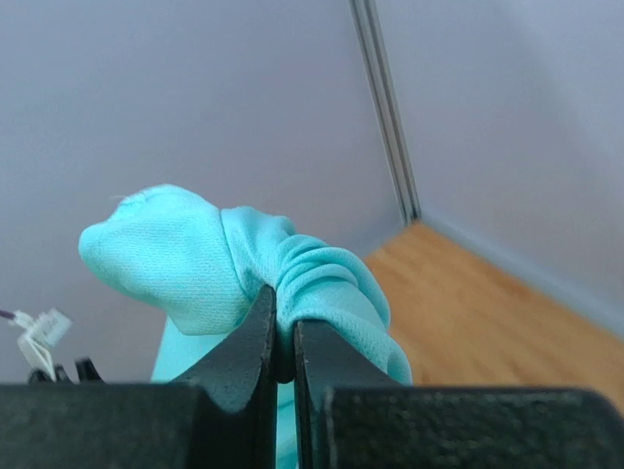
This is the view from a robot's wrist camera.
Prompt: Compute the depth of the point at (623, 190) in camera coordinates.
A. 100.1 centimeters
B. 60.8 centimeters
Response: B

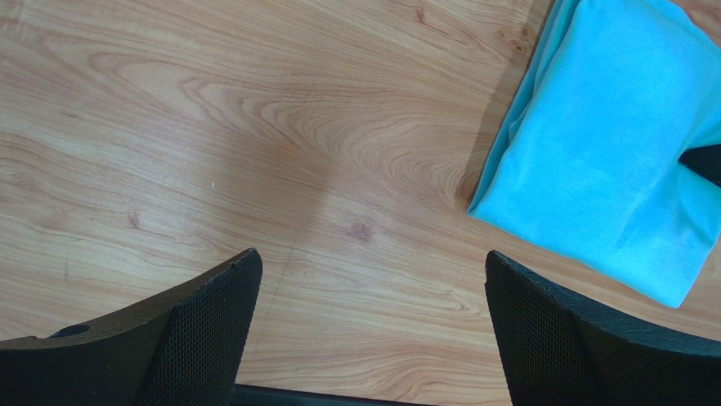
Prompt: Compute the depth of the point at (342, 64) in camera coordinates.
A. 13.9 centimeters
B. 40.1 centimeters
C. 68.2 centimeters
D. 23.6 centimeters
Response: D

